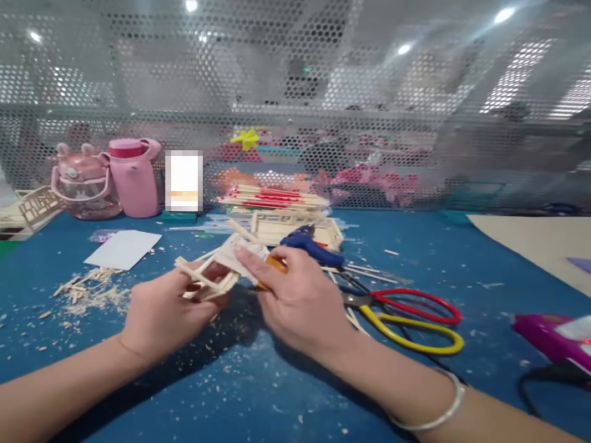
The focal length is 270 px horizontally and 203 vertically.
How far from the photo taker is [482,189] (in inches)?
34.06

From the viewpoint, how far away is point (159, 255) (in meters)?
0.407

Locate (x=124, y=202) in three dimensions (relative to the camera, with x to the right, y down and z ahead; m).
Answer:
(-0.359, -0.059, 0.501)

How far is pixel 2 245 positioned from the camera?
362mm

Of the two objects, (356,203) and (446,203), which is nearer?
(356,203)

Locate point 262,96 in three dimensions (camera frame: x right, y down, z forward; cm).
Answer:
(-6.9, -31.4, 54.3)

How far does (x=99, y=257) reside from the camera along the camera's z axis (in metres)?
0.367

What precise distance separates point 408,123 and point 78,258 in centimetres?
71.4

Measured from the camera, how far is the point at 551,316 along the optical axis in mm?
396

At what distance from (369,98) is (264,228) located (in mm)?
373

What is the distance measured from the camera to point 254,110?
552mm

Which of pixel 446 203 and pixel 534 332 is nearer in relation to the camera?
pixel 534 332

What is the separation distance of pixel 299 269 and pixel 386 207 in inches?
22.24

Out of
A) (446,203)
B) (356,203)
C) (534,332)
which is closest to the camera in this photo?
(534,332)

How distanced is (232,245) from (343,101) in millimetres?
480

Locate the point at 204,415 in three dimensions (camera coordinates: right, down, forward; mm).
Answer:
(-74, 218, 191)

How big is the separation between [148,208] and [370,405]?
546 mm

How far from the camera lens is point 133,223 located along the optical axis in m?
0.504

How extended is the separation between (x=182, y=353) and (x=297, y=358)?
0.122 metres

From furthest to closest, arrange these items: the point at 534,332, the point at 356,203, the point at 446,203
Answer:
the point at 446,203, the point at 356,203, the point at 534,332

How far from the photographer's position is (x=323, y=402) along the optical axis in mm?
234

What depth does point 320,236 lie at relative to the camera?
0.542 m
